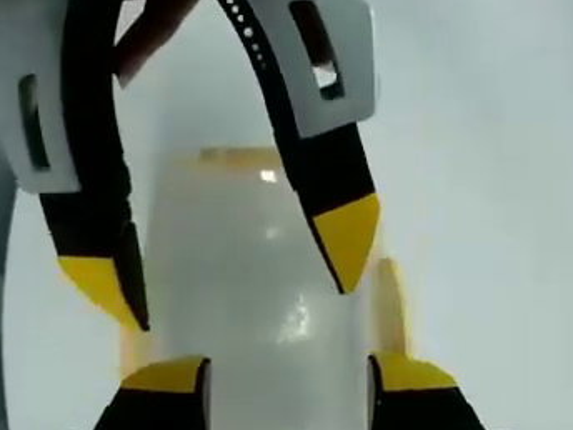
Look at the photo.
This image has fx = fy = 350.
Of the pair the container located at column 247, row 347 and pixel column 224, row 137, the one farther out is pixel column 224, row 137.
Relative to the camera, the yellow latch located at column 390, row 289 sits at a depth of 8 in.
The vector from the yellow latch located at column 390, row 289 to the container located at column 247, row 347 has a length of 4 in.
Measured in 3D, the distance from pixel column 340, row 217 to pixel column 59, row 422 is 9 in.
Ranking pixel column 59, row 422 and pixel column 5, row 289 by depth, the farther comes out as pixel column 5, row 289.
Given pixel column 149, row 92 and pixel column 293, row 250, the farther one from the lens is pixel column 149, row 92.
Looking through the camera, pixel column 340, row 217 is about 4 in away.
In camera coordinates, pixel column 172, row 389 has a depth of 3 in.
